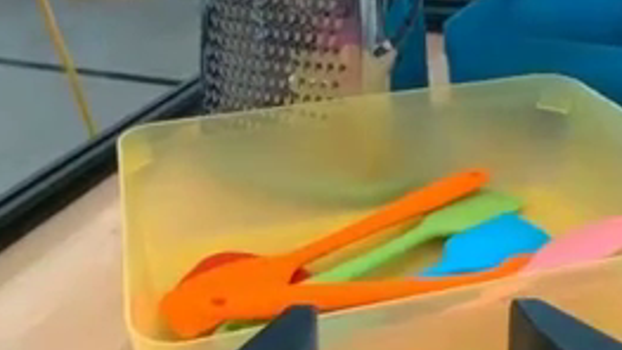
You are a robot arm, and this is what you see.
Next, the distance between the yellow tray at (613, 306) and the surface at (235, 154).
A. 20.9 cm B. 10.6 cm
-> A.
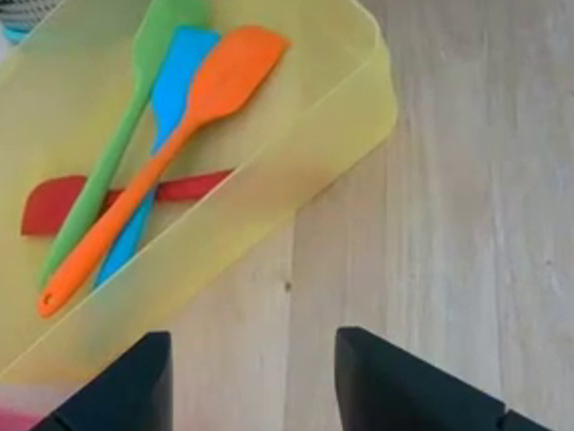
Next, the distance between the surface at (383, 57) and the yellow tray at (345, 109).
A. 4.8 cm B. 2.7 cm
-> B.
